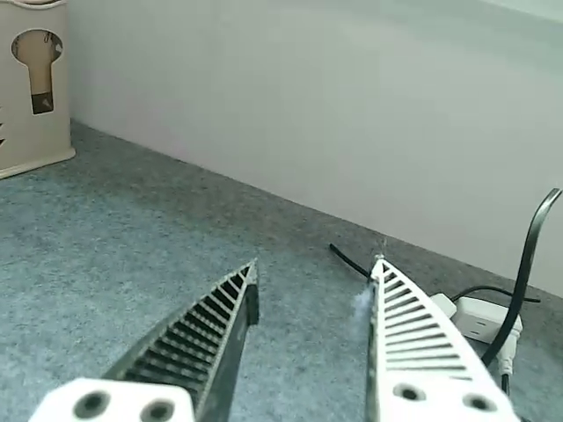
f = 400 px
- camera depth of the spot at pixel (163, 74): 46.1 cm.
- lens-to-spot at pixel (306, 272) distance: 36.9 cm.
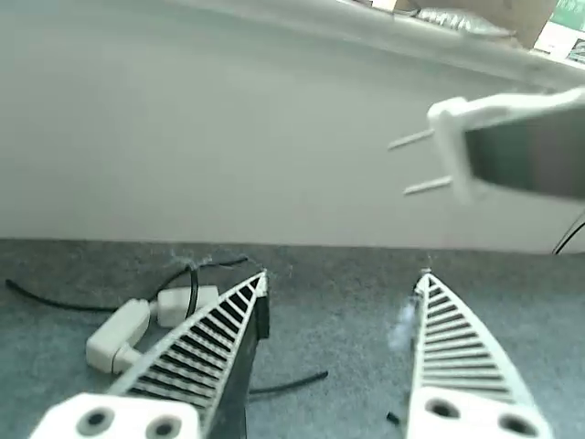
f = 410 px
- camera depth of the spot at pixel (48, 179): 38.0 cm.
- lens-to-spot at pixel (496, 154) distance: 7.1 cm.
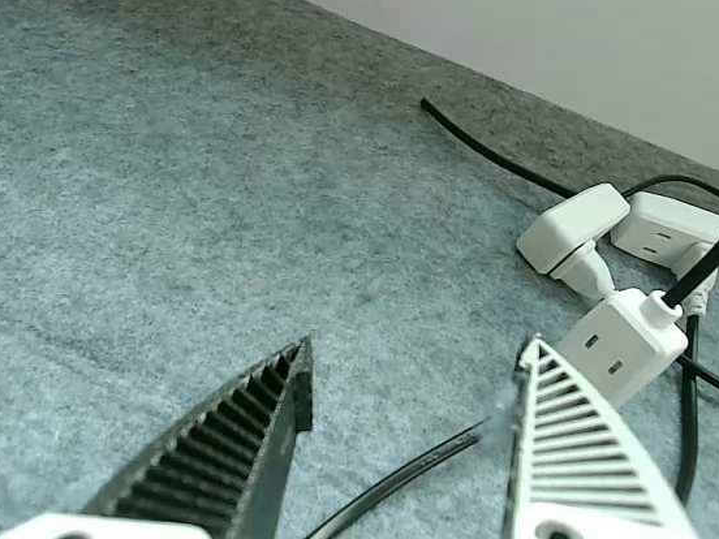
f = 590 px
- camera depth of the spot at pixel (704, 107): 37.5 cm.
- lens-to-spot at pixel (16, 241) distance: 22.3 cm.
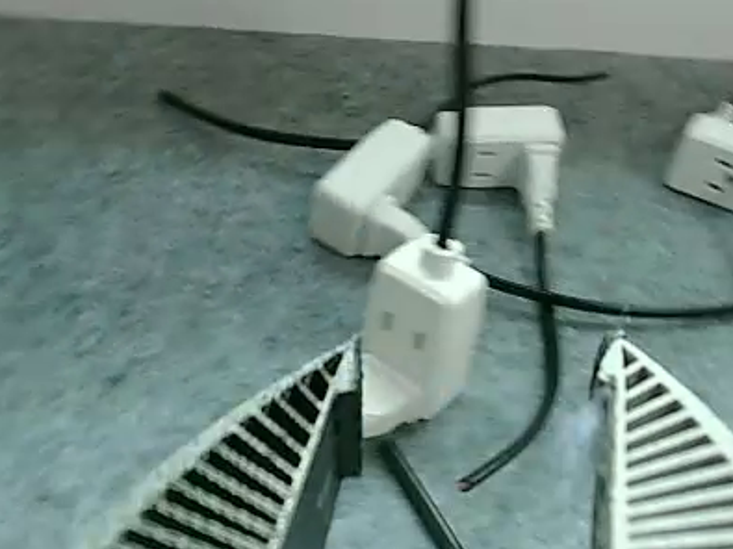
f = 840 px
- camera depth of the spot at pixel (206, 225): 32.2 cm.
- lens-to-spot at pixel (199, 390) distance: 26.7 cm.
